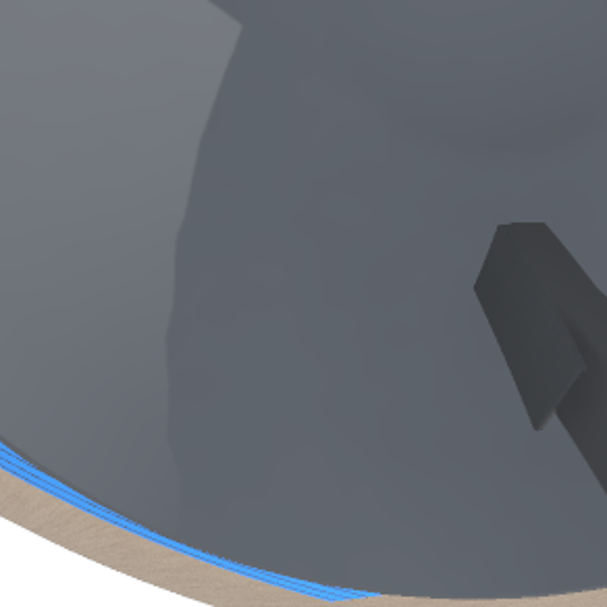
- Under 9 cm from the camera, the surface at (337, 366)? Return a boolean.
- False
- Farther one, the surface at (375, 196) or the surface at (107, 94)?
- The surface at (375, 196)
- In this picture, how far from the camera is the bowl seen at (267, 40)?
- 8.8 cm
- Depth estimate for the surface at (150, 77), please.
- 8.1 cm
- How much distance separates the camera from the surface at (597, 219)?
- 10.4 cm
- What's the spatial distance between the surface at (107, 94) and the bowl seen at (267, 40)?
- 3.0 cm
